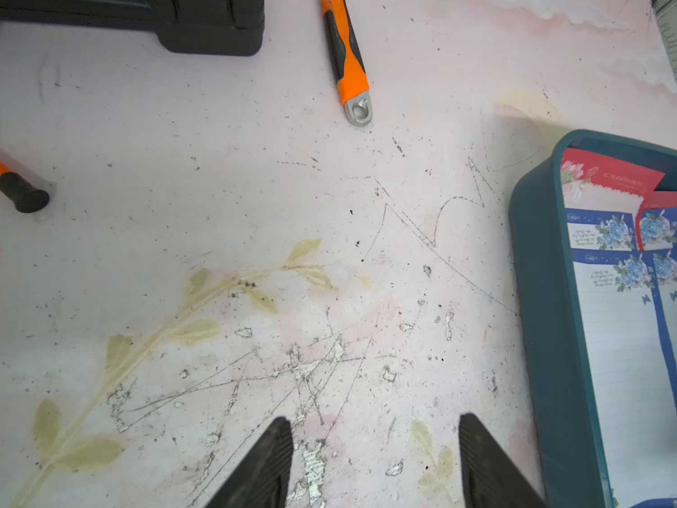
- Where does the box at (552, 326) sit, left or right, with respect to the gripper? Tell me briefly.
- right
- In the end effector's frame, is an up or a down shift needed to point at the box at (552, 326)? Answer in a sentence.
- Move the gripper down.
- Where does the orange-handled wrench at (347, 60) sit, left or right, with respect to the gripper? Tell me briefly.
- left
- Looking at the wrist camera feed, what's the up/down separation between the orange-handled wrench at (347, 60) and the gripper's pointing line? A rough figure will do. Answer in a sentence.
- Go 115 mm up.
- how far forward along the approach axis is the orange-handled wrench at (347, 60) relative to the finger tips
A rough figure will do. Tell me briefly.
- 241 mm or so.
